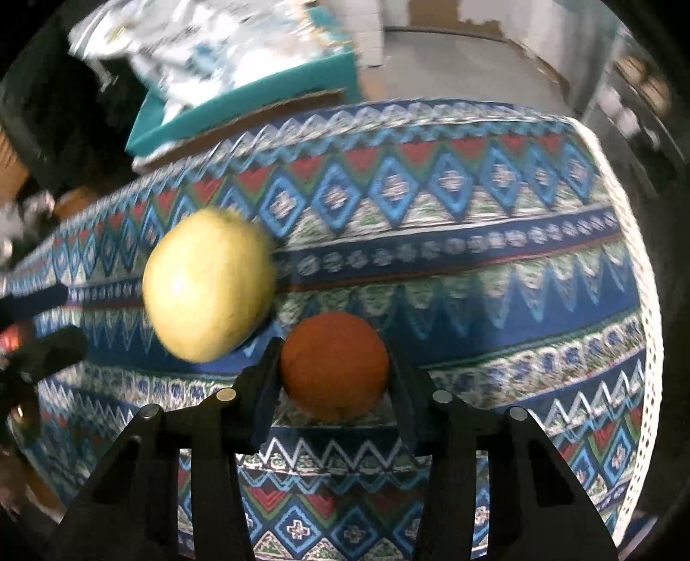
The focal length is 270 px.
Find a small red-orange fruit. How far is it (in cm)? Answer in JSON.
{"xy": [334, 361], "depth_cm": 9.1}
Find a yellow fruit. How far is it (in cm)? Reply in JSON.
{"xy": [209, 275], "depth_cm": 10.3}
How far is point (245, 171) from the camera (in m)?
0.164
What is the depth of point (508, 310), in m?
0.124
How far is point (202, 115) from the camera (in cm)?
27.0
